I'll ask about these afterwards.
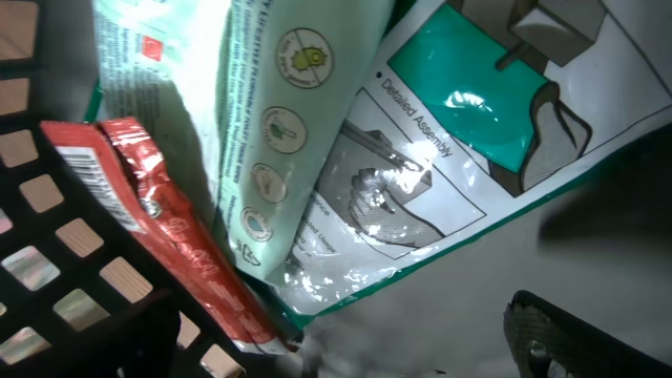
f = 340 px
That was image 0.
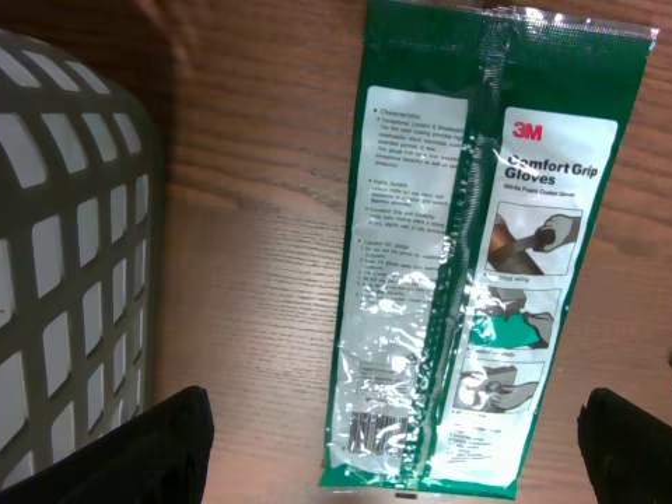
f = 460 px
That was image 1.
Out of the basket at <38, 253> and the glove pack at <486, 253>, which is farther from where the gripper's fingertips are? the glove pack
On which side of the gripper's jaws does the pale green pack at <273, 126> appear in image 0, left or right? left
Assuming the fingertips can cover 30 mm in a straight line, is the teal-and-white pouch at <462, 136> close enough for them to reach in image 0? no
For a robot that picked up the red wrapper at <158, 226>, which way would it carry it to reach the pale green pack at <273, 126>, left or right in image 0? right
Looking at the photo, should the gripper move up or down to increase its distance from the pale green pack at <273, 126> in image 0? down
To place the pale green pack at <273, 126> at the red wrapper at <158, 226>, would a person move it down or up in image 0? down
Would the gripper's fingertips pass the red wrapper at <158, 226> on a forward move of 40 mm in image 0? yes
